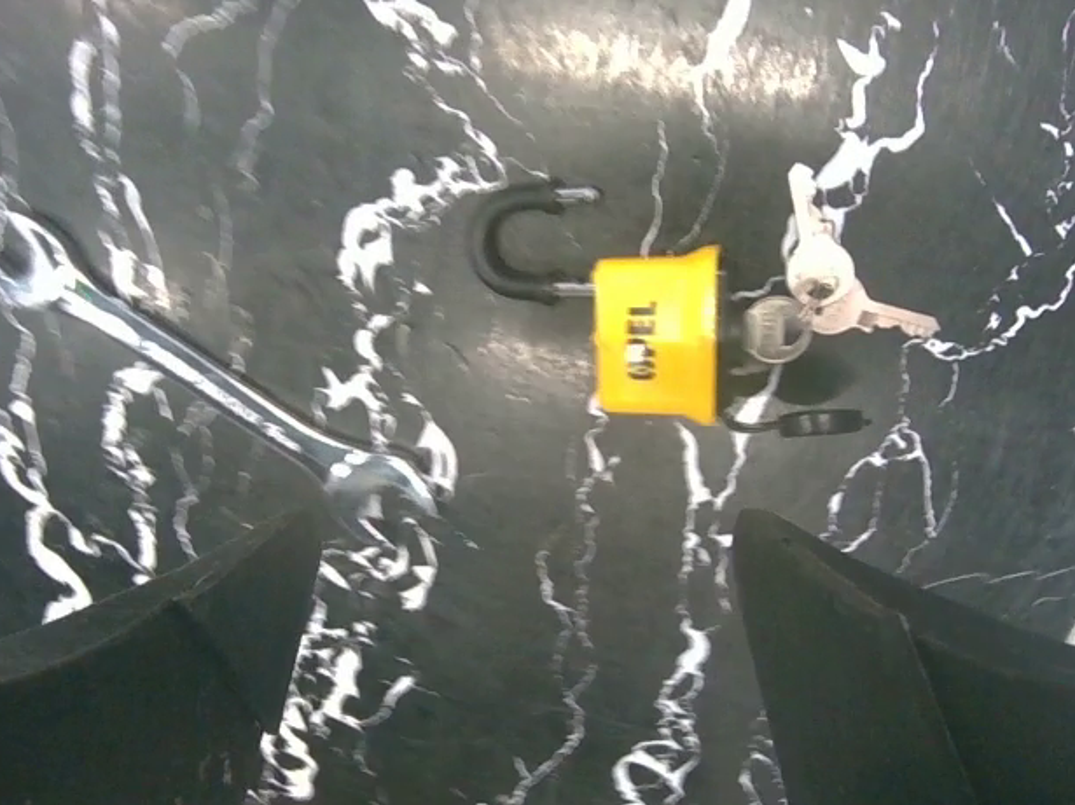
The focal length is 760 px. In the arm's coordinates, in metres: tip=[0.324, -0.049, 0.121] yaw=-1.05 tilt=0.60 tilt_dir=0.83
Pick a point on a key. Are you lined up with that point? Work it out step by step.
Key: at (850, 313)
Spot straight below the gripper: (570, 384)
Gap right in the image: about 0.082 m
Gap up in the image: about 0.027 m
Image right, in the arm's axes = (cos(yaw), sin(yaw)) = (cos(-1.05), sin(-1.05)) = (0.498, -0.867)
Image up, in the arm's axes = (-sin(yaw), cos(yaw)) = (0.867, 0.498)
Move = gap right * image right + gap up * image up = 0.082 * (0.498, -0.867) + 0.027 * (0.867, 0.498) = (0.064, -0.058) m
Goal = tip + move = (0.324, -0.049) + (0.064, -0.058) = (0.388, -0.107) m
Distance to move = sqrt(0.064^2 + (-0.058)^2) = 0.086 m
Lined up (within 0.02 m)? 0.086 >= 0.02, so no
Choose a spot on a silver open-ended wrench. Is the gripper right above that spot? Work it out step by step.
Silver open-ended wrench: at (41, 278)
Spot straight below the gripper: (570, 384)
Gap right in the image: about -0.191 m
Gap up in the image: about 0.032 m
Image right, in the arm's axes = (cos(yaw), sin(yaw)) = (cos(-1.05), sin(-1.05)) = (0.498, -0.867)
Image up, in the arm's axes = (-sin(yaw), cos(yaw)) = (0.867, 0.498)
Move = gap right * image right + gap up * image up = -0.191 * (0.498, -0.867) + 0.032 * (0.867, 0.498) = (-0.067, 0.182) m
Goal = tip + move = (0.324, -0.049) + (-0.067, 0.182) = (0.257, 0.133) m
Distance to move = sqrt((-0.067)^2 + 0.182^2) = 0.194 m
Lined up (within 0.02 m)? 0.194 >= 0.02, so no
